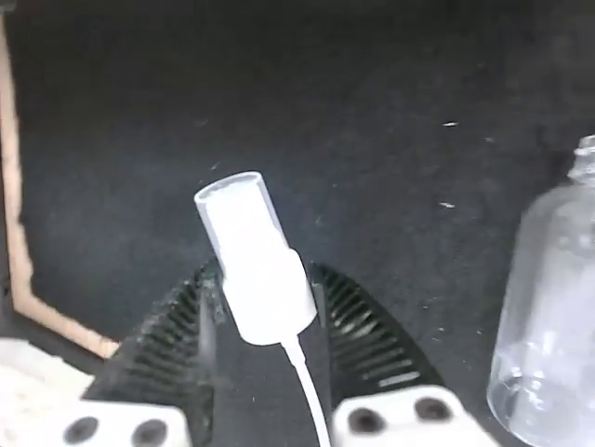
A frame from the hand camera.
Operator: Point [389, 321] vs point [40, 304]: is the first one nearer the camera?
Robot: Yes
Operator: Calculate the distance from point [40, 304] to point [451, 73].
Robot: 161 mm
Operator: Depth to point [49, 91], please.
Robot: 126 mm
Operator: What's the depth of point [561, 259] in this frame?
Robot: 148 mm
